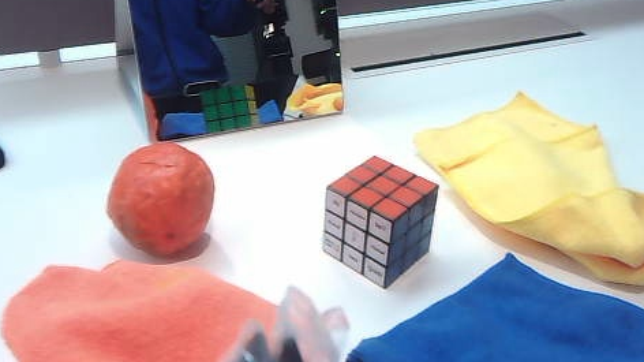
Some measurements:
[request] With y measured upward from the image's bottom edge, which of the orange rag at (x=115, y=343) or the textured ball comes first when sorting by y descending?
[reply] the textured ball
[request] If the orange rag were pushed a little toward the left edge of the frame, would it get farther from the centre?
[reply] yes
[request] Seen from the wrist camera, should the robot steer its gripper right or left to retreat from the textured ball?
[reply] right
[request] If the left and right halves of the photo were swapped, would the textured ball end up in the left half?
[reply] no
